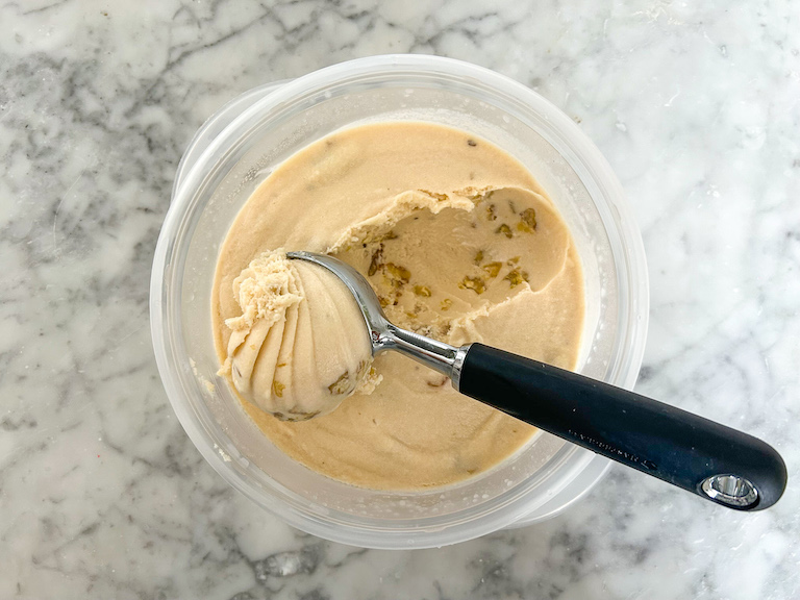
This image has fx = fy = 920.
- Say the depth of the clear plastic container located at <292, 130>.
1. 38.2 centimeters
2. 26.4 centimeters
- 1.
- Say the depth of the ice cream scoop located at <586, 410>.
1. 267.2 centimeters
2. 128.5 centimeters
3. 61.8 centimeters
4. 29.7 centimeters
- 4.
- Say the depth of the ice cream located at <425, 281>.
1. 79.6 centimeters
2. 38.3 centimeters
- 2.
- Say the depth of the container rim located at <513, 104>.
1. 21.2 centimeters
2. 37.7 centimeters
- 2.
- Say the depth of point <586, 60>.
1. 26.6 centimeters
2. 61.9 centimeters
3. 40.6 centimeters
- 3.
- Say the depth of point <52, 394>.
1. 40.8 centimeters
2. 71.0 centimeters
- 1.
